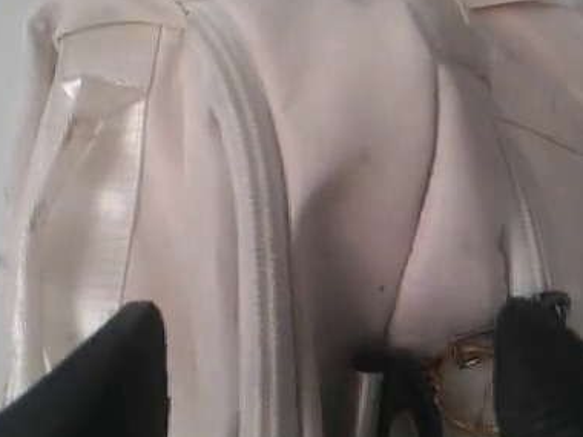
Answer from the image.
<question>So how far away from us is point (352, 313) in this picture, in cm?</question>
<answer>18.1 cm</answer>
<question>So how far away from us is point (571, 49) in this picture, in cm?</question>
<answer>43.7 cm</answer>
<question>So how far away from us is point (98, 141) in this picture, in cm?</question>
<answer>29.3 cm</answer>
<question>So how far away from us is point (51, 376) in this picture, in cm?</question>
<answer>9.6 cm</answer>
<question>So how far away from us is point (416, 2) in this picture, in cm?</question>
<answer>19.3 cm</answer>
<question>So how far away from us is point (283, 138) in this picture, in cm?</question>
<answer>17.0 cm</answer>
